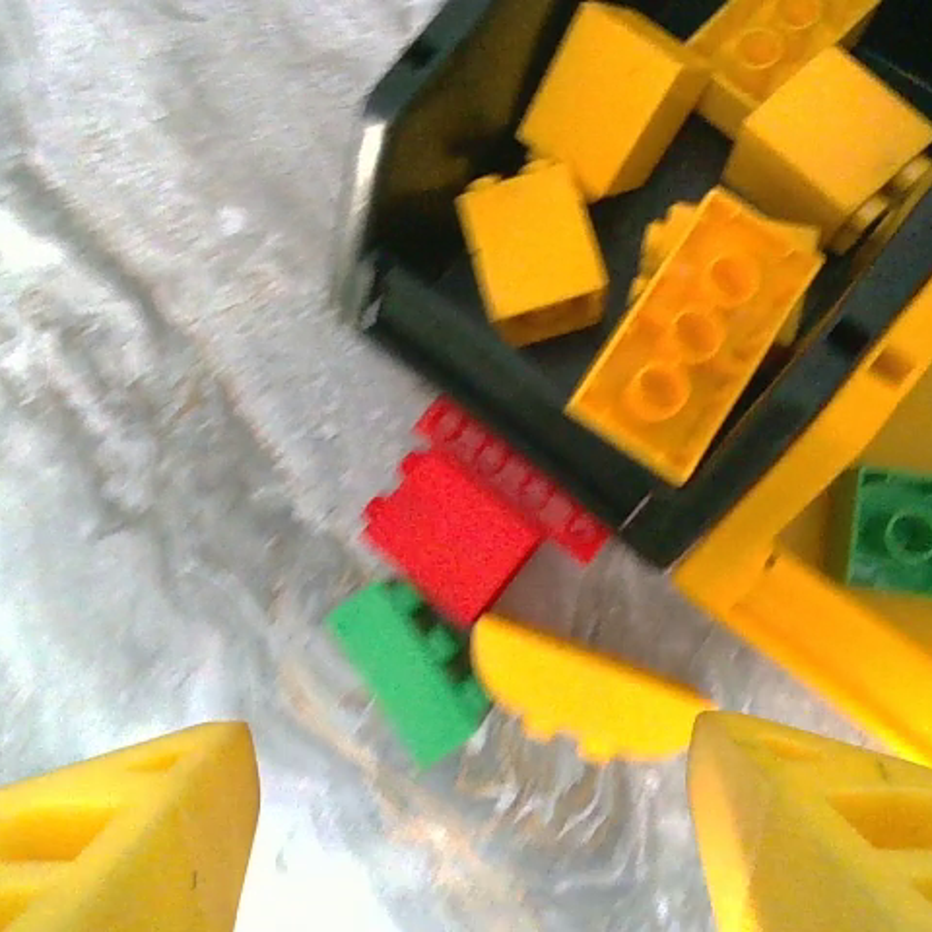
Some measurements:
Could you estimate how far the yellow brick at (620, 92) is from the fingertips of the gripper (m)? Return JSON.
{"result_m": 0.175}

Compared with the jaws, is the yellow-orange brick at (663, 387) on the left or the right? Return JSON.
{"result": "right"}

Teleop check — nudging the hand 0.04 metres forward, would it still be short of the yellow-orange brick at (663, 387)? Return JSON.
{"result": true}

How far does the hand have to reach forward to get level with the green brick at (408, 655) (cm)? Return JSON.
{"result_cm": 9.1}

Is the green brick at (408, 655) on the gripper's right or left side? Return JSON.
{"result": "left"}

